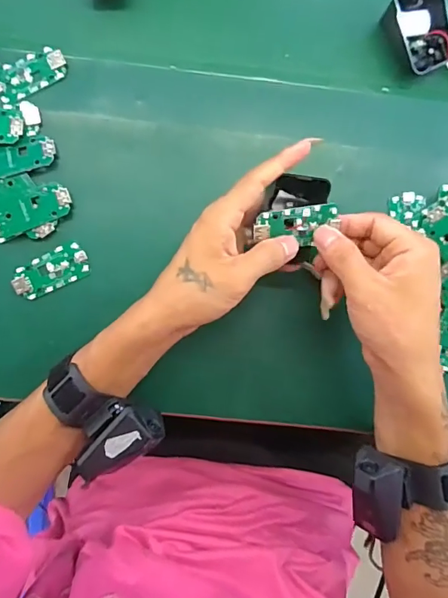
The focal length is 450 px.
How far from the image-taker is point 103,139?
0.37 m

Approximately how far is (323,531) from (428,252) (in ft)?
1.03

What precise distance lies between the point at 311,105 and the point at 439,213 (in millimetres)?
149

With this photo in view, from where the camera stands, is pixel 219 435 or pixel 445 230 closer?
pixel 445 230

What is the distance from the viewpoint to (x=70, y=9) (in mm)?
542

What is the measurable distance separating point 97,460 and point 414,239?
0.892 feet

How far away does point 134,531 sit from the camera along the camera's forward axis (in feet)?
1.36

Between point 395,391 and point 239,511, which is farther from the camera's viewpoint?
point 239,511

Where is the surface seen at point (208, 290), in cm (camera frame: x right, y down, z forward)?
(-1.1, -0.6, 30.2)

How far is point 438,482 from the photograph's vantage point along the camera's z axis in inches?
12.93

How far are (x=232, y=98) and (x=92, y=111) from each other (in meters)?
0.12

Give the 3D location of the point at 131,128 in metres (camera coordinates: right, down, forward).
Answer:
(-0.079, -0.146, 0.375)

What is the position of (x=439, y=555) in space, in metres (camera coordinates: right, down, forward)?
(0.159, 0.190, 0.346)

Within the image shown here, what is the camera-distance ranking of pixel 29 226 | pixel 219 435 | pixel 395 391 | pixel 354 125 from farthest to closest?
pixel 219 435 > pixel 354 125 > pixel 29 226 > pixel 395 391

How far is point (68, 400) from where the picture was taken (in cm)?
31.5

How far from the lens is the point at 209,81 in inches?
15.29

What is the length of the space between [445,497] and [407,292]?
151 mm

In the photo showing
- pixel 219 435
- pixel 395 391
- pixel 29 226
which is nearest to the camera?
pixel 395 391

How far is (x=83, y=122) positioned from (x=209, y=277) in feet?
0.61

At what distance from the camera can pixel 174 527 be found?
421 mm

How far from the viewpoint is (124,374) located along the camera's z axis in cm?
32.5

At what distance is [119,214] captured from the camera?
1.259 feet
